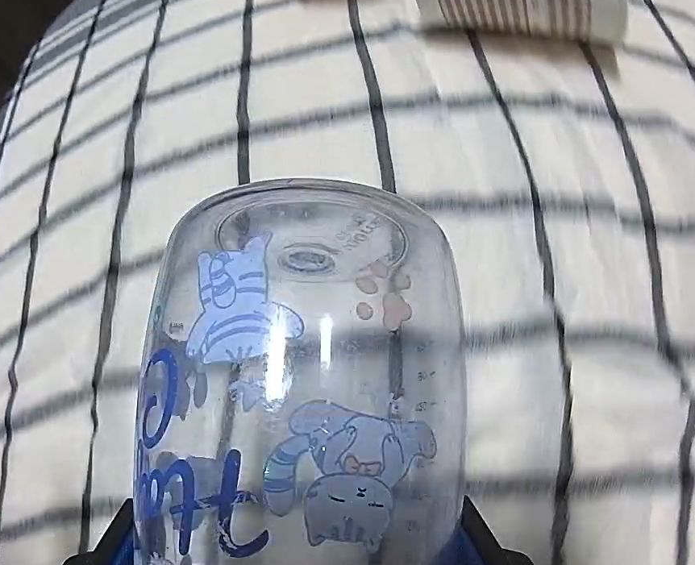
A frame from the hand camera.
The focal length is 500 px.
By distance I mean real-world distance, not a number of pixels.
A straight line from pixel (156, 97) to pixel (351, 335) would be 22.3 cm long.
Comparing pixel (20, 507) with pixel (351, 335), the object at greater depth is pixel (20, 507).
The range from the camera to pixel (151, 19) is 28.3 cm.
